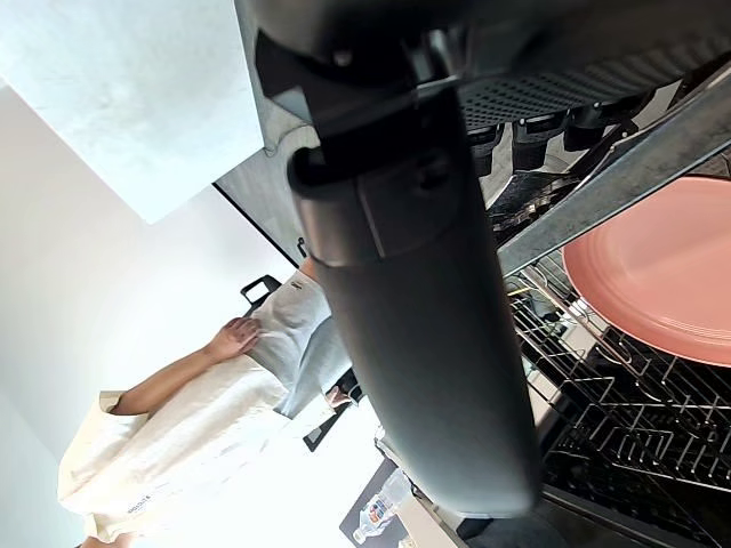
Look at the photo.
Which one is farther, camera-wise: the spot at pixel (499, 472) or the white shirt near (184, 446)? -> The white shirt near (184, 446)
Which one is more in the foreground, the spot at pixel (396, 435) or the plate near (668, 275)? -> The spot at pixel (396, 435)
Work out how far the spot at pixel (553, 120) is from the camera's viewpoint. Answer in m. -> 0.106 metres
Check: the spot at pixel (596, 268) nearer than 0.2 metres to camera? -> Nope
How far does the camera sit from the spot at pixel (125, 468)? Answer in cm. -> 81.0 centimetres
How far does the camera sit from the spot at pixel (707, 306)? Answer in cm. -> 28.8 centimetres
